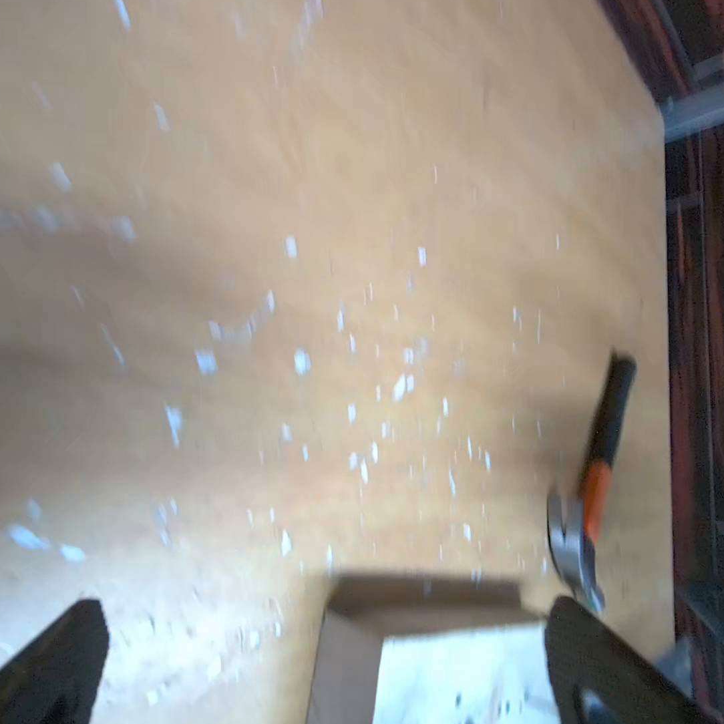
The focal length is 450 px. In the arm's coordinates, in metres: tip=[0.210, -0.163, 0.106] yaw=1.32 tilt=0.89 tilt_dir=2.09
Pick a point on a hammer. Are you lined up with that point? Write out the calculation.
Hammer: at (573, 539)
Spot straight below the gripper: (142, 528)
Gap right in the picture ≈ 0.337 m
Gap up in the picture ≈ -0.055 m
Picture right, in the arm's axes = (cos(yaw), sin(yaw)) = (cos(1.32), sin(1.32)) = (0.248, 0.969)
Picture up, in the arm's axes = (-sin(yaw), cos(yaw)) = (-0.969, 0.248)
Move = gap right × picture right + gap up × picture up = 0.337 × (0.248, 0.969) + (-0.055) × (-0.969, 0.248) = (0.137, 0.313) m
Goal = tip + move = (0.210, -0.163) + (0.137, 0.313) = (0.347, 0.150) m
Distance to move = √(0.137² + 0.313²) = 0.342 m
Lined up (within 0.02 m)? 0.342 ≥ 0.02, so no
